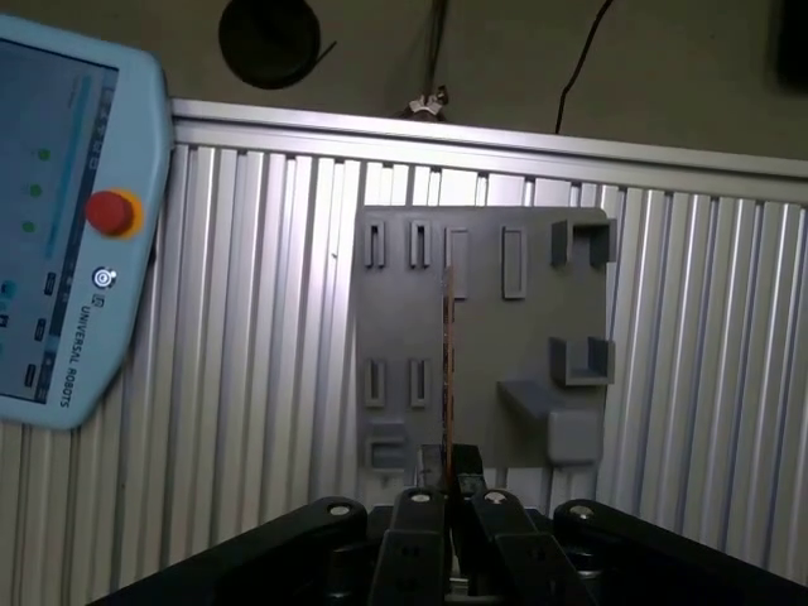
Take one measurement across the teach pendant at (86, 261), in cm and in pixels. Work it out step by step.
Actual size: about 28.6 cm
Edge pixels: (86, 37), (86, 418)
Size in the image = 418 - 37 = 381 px
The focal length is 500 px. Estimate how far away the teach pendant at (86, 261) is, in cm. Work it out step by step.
Depth = focal length * actual size / size in the image = 500 * 28.6 / 381 = 37.5 cm
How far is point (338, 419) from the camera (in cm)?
41.5
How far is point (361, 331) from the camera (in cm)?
40.7
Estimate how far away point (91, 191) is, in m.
0.372
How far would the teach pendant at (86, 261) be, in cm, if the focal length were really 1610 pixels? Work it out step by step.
Depth = focal length * actual size / size in the image = 1610 * 28.6 / 381 = 120.9 cm
